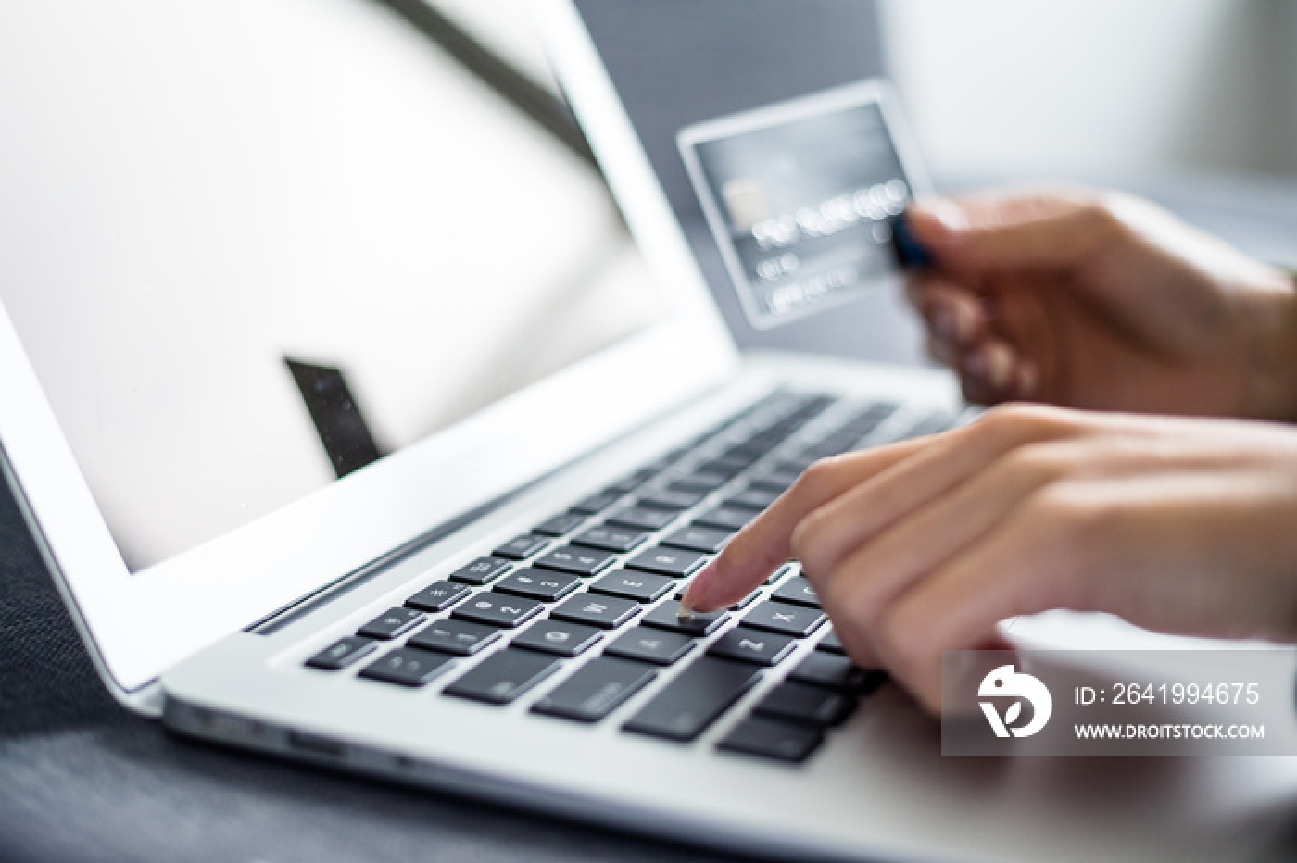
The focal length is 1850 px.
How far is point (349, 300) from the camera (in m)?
0.425
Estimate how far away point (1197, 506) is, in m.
0.329
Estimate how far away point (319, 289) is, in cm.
41.8
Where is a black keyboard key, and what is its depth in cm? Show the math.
Pixel: (693, 699)
Edge pixels: (627, 730), (753, 665)
Size in the image = √((753 − 627)² + (730 − 665)²) = 142 px
True size ≈ 2.6 cm
Depth = focal length × true size ÷ size in the image = 1850 × 2.6 ÷ 142 = 33.9 cm
